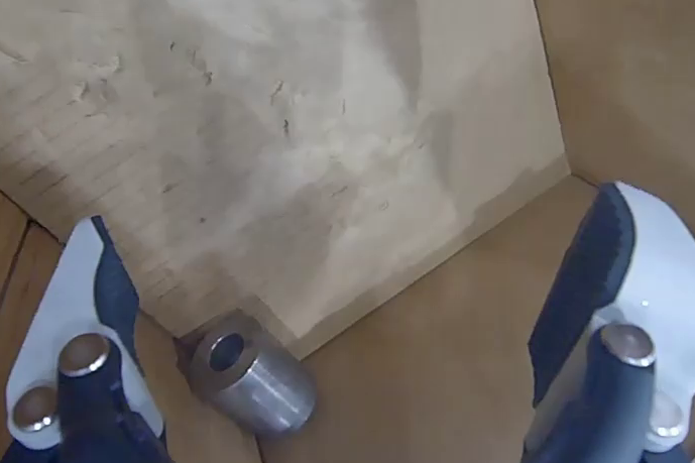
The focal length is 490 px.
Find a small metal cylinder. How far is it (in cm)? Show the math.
Pixel: (250, 384)
Opposite edges: (198, 336), (308, 419)
Span in the image = √((308 − 198)² + (419 − 336)²) = 138 px
Real span ≈ 6.6 cm
Depth = focal length × real span / span in the image = 490 × 6.6 / 138 = 23.4 cm
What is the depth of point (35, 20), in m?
0.15
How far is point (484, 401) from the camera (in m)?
0.21
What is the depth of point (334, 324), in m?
0.27
